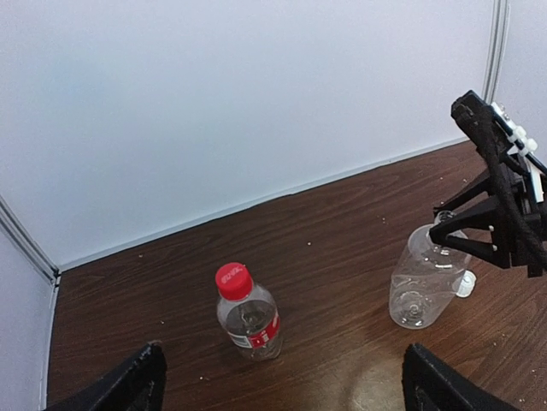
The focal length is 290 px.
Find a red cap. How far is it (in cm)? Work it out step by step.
Location: (234, 282)
Opposite edges: (227, 263), (240, 299)
Size in pixels = √((240 − 227)² + (299 − 263)²) = 38 px
Physical size ≈ 3.3 cm
Depth = focal length × physical size ÷ size in pixels = 290 × 3.3 ÷ 38 = 25.2 cm
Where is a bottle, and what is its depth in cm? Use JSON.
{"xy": [248, 314], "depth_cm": 25.8}
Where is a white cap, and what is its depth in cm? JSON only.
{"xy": [462, 294], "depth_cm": 35.2}
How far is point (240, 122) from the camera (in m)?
0.478
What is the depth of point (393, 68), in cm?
50.5
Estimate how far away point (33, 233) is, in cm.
43.6
